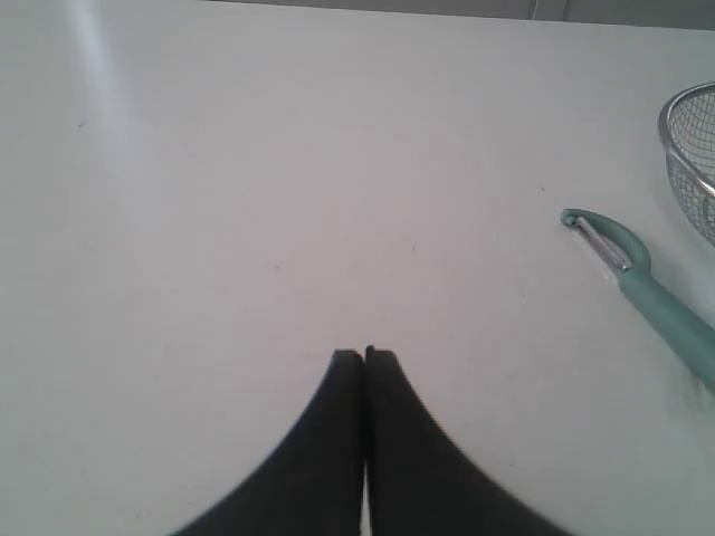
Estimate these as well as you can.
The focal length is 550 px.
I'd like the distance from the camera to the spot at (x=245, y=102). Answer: Maybe 48.9 centimeters.
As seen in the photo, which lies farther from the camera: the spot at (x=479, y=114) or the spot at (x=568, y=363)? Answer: The spot at (x=479, y=114).
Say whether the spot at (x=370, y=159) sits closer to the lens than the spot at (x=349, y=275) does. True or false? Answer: False
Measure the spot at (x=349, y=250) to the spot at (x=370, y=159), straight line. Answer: approx 11.0 centimeters
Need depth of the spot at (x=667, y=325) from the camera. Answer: Around 29.8 centimeters.
